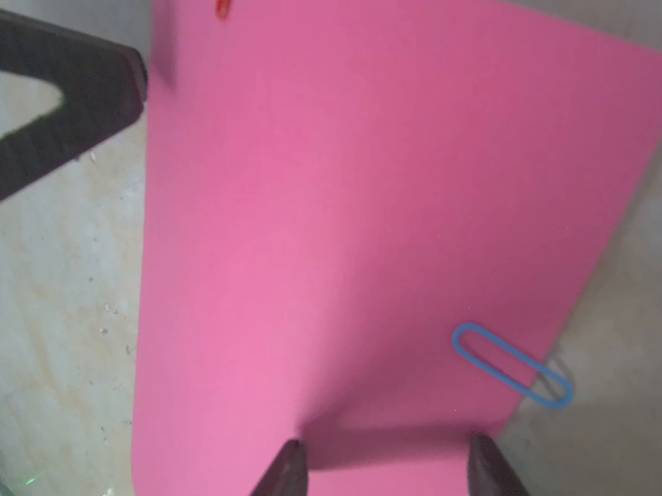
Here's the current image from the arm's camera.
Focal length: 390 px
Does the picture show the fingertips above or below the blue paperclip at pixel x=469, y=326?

below

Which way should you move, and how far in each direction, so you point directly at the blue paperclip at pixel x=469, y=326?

right: 0.6 inches and up: 1.3 inches

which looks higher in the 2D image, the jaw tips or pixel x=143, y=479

the jaw tips

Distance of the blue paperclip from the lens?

3.3 inches

